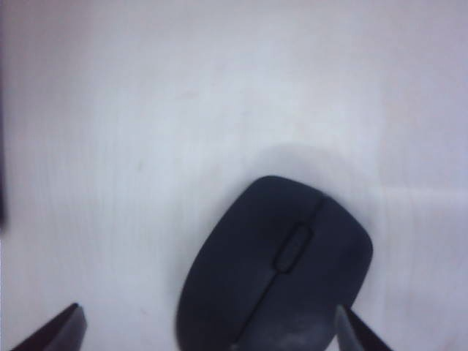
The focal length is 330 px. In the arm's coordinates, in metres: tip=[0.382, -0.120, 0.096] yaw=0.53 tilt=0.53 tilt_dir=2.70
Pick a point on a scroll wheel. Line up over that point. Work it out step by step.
Scroll wheel: at (289, 248)
Spot straight below the gripper: (241, 272)
Offset right in the image: about 0.018 m
Offset up in the image: about 0.010 m
Image right, in the arm's axes = (cos(yaw), sin(yaw)) = (cos(0.53), sin(0.53)) = (0.863, 0.506)
Image up, in the arm's axes = (-sin(yaw), cos(yaw)) = (-0.506, 0.863)
Move = offset right * image right + offset up * image up = 0.018 * (0.863, 0.506) + 0.010 * (-0.506, 0.863) = (0.010, 0.018) m
New position = tip + move = (0.382, -0.120) + (0.010, 0.018) = (0.392, -0.102) m
Distance to move = sqrt(0.010^2 + 0.018^2) = 0.021 m
Lined up before moving (within 0.02 m)? 0.021 >= 0.02, so no
